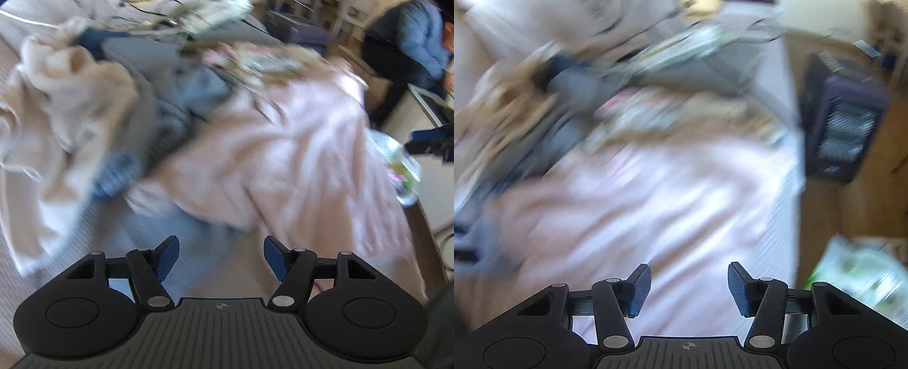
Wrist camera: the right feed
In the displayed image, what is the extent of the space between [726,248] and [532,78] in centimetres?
56.5

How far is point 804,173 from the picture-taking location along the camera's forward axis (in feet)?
2.787

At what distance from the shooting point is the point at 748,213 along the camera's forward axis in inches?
11.19

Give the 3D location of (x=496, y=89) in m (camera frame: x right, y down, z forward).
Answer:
(-0.359, -0.196, 0.362)

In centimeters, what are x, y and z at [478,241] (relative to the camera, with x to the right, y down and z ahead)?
(-32.3, 7.8, 29.0)

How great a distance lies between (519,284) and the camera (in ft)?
0.798

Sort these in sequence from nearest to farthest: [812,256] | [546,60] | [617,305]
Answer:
[617,305] < [546,60] < [812,256]

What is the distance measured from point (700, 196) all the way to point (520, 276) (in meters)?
0.248

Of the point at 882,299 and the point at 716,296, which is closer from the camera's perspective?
the point at 716,296

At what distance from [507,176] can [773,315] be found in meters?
0.415

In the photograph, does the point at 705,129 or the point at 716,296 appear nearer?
the point at 716,296

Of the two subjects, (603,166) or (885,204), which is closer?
(603,166)

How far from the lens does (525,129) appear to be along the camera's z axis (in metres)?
0.365

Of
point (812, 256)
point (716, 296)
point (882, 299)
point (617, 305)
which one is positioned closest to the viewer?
point (617, 305)

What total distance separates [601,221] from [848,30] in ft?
11.453

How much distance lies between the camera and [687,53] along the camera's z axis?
18.33 inches

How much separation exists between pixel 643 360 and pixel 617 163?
0.261 m

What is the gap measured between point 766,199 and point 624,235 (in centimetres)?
17.1

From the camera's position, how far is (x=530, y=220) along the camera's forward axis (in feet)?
0.939

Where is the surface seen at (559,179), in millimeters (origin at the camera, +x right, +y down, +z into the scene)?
(-158, -9, 297)

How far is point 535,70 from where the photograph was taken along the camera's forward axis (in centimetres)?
48.8

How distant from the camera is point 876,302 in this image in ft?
0.974

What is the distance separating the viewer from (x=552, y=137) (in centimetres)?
37.3
